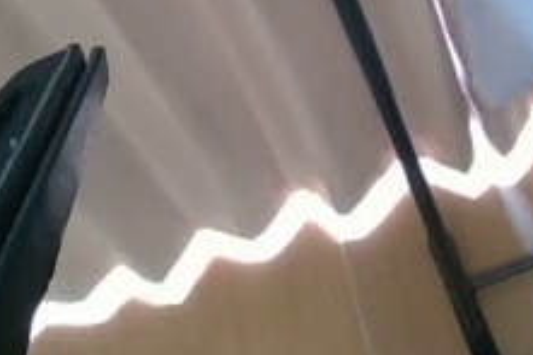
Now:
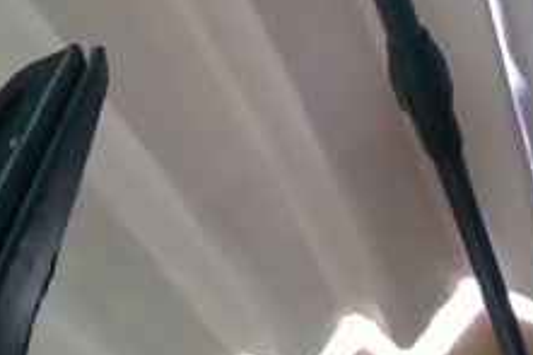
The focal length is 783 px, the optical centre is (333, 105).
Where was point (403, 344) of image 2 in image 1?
[344, 211]
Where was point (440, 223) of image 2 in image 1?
[370, 94]
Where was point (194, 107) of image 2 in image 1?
out of view
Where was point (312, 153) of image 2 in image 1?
[253, 22]
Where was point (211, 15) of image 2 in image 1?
out of view
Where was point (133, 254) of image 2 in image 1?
[100, 119]
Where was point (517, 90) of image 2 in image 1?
out of view
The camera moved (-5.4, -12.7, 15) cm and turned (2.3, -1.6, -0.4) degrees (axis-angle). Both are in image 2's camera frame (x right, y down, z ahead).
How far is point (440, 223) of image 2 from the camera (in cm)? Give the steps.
In image 1: (370, 94)
Lens distortion: small
Without the rotation = (370, 94) rotated by (-2.3, 1.6, 0.4) degrees = (392, 126)
Shift in y = 126 - 223 = -97 px
Pixels from centre = 126 - 105 = 21 px
Depth = (focal length * move down - pixels from centre * move ahead) / shift = (783 * (-12.7) - 21 * 15) / (-97) = (-9944.1 - 315) / (-97) = -10259.1 / (-97) = 105.8 cm
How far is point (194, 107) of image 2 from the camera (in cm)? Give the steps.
In image 1: out of view, so can't triangulate
Depth ~ 85.0 cm
